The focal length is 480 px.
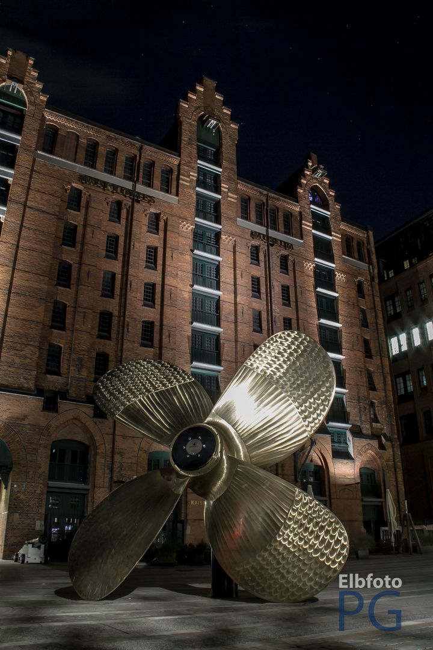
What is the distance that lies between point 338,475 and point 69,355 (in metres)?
17.2

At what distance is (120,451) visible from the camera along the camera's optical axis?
22.7 m

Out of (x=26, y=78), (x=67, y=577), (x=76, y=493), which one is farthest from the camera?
(x=26, y=78)

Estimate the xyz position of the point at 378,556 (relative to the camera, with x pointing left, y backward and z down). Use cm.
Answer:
(-719, -2112, 1025)

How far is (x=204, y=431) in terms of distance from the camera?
22.2ft

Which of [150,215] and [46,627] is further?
[150,215]

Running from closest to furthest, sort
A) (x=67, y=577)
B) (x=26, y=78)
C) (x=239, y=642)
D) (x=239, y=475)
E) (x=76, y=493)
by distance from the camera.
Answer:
(x=239, y=642) < (x=239, y=475) < (x=67, y=577) < (x=76, y=493) < (x=26, y=78)

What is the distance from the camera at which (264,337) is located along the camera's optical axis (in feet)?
97.2

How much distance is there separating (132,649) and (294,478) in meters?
23.5

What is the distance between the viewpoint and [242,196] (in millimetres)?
33094

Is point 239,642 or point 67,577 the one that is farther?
point 67,577

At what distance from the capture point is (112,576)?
658 centimetres

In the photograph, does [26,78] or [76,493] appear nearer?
[76,493]

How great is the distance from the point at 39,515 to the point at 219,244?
18338 millimetres

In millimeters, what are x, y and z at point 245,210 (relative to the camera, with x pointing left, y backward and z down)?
(-2017, -32938, -7921)

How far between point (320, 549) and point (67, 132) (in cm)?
2750

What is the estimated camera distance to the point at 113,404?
8125 mm

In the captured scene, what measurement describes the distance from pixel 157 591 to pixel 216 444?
433 centimetres

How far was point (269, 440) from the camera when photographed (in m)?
7.02

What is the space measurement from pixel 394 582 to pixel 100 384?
25.7ft

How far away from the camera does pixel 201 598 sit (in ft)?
26.2

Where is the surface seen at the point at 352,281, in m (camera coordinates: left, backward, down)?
(-10.20, -35.69, -3.27)

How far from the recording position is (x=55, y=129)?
27.3 meters
